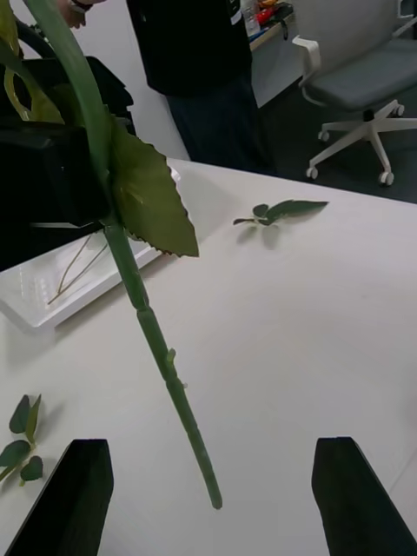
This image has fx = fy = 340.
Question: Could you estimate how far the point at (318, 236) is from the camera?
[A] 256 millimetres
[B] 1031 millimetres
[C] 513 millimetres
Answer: C

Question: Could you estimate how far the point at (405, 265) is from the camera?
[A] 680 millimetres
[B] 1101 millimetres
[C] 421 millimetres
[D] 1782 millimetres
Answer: C

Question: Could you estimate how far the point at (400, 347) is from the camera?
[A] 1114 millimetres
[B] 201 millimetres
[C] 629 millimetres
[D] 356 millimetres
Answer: D

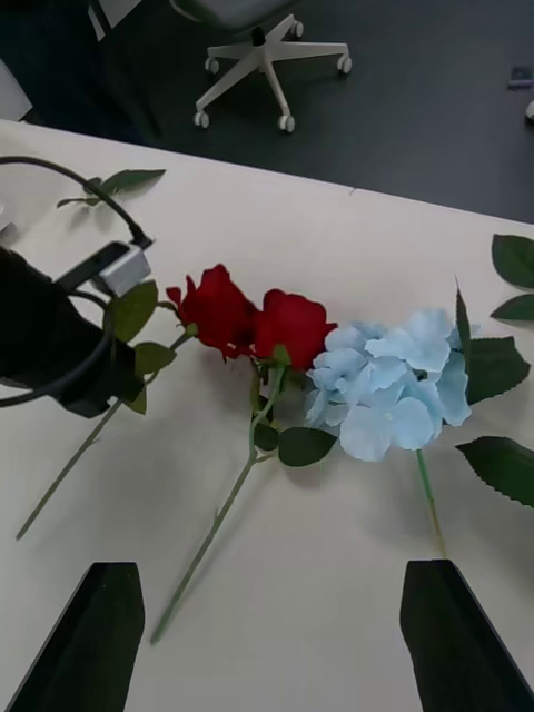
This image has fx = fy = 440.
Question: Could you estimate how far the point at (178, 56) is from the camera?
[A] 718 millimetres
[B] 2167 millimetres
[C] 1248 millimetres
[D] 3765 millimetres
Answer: B

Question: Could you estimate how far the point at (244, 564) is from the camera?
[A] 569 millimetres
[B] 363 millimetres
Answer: B

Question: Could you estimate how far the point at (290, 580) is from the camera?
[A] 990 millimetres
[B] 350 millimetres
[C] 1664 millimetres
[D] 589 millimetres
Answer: B

